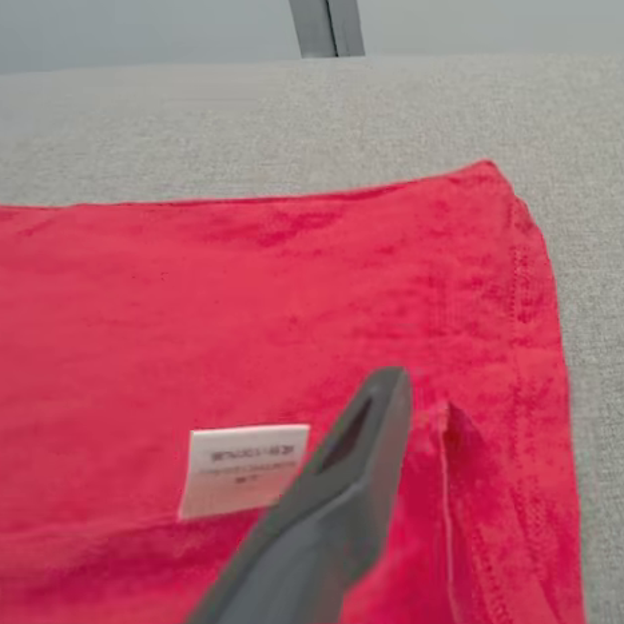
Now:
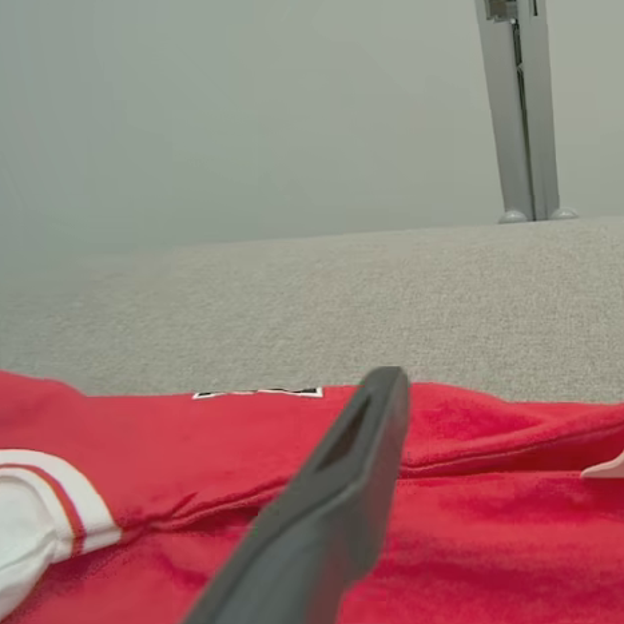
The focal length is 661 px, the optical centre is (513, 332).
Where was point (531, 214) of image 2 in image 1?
[330, 46]
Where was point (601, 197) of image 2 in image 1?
[408, 31]
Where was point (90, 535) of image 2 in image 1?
out of view
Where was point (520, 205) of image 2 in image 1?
[316, 33]
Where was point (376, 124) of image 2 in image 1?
out of view
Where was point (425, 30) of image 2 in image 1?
out of view
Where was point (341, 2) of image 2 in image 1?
out of view
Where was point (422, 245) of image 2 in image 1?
[143, 67]
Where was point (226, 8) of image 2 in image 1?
out of view
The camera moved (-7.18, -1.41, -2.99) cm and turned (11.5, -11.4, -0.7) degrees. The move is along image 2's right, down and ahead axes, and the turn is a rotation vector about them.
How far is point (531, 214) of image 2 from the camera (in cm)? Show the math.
Same point in image 1: (330, 46)
Lens distortion: small
Corrected for the turn = (330, 46) rotated by (-11.5, 11.4, 0.7) degrees = (475, 198)
Shift in x = 475 − 531 = -56 px
Pixels from centre = 475 − 513 = -38 px
Depth = (focal length × move right − pixels from centre × move ahead) / shift = (661 × (-7.18) − (-38) × (-2.99)) / (-56) = (-4745.98 − 113.62) / (-56) = -4859.6 / (-56) = 86.8 cm
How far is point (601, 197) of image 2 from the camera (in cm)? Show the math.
Same point in image 1: (408, 31)
Lens distortion: small
Corrected for the turn = (408, 31) rotated by (-11.5, 11.4, 0.7) degrees = (546, 182)
Shift in x = 546 − 601 = -55 px
Pixels from centre = 546 − 513 = 33 px
Depth = (focal length × move right − pixels from centre × move ahead) / shift = (661 × (-7.18) − 33 × (-2.99)) / (-55) = (-4745.98 − (-98.67)) / (-55) = -4647.31 / (-55) = 84.5 cm
